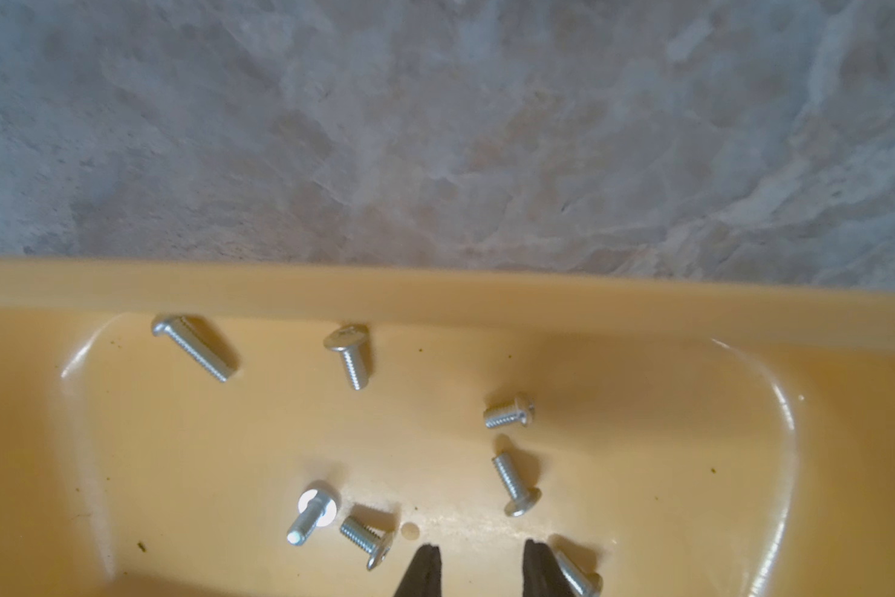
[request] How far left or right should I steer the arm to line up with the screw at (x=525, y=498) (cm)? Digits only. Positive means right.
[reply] +1.2
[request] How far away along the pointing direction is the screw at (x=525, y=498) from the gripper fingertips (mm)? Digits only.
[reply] 26
